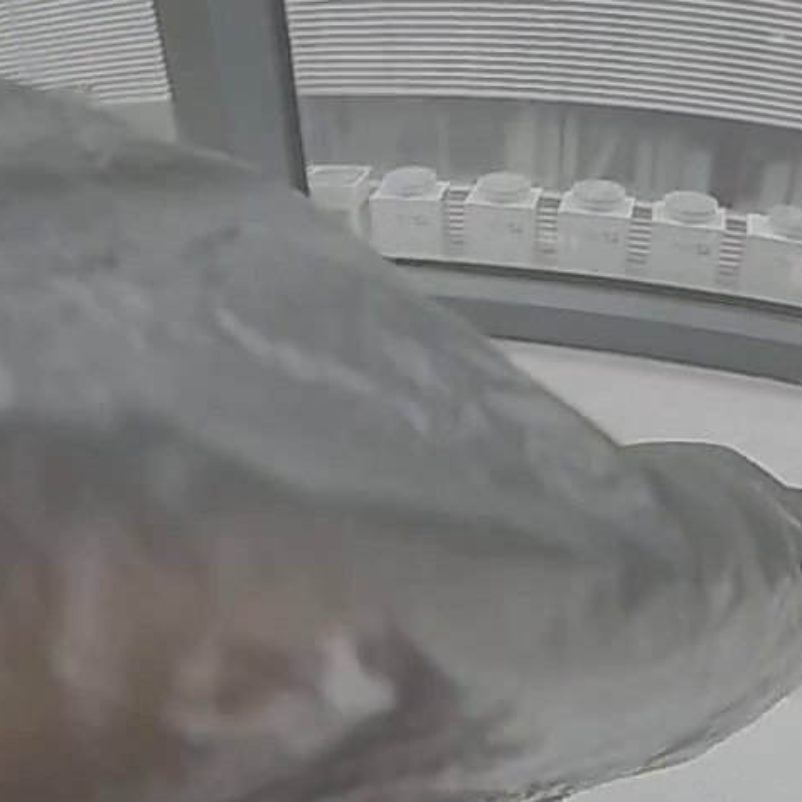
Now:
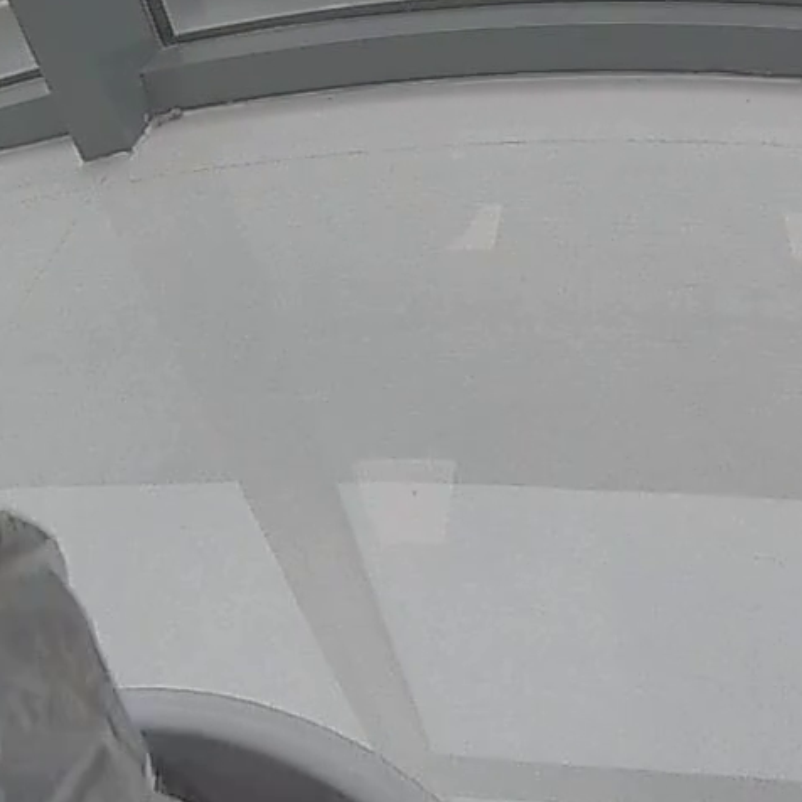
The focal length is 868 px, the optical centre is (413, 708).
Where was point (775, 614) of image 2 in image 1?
out of view
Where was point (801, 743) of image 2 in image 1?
out of view
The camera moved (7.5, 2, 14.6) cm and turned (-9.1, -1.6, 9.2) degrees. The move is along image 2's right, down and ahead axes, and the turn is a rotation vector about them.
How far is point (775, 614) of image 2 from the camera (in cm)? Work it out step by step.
Same point in image 1: out of view, so can't triangulate
Depth ≈ 40.4 cm
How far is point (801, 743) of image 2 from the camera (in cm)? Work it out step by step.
Same point in image 1: out of view, so can't triangulate
Depth ≈ 37.4 cm
